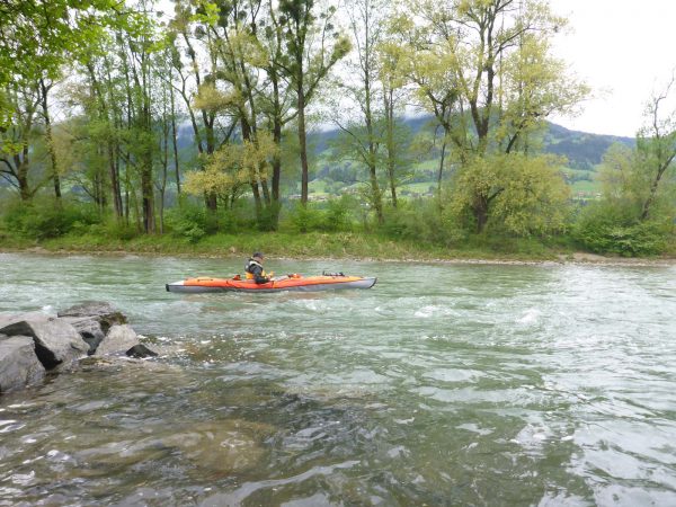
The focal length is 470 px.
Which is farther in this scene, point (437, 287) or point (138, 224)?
point (138, 224)

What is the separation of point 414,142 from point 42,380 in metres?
24.3

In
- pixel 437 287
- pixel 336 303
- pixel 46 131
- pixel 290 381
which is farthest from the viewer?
pixel 46 131

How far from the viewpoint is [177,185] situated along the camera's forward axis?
30.2 meters

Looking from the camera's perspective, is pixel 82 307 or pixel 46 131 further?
pixel 46 131

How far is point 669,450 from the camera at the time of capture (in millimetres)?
4285

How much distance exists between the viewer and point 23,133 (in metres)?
27.0

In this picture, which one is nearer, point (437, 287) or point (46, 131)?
point (437, 287)

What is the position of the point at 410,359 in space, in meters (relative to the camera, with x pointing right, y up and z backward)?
(1.06, -1.56, -6.91)

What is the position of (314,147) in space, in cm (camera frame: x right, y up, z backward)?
(-148, 682, -3027)

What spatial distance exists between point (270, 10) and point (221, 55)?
3794mm

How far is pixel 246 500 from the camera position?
3246 mm

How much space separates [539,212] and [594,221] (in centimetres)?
567

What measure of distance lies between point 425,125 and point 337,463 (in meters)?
26.1

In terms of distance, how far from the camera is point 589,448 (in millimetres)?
4254

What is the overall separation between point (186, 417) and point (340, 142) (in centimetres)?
2521

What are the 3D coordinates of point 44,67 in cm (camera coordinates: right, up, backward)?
(-516, 328, -831)

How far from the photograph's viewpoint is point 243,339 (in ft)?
26.8

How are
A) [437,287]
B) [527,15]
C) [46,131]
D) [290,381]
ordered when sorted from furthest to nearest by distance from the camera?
[46,131]
[527,15]
[437,287]
[290,381]

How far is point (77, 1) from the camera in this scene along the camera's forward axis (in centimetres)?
697

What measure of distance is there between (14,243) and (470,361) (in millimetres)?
29210

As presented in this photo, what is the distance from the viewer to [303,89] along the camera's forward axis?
1086 inches

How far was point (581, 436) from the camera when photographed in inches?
177
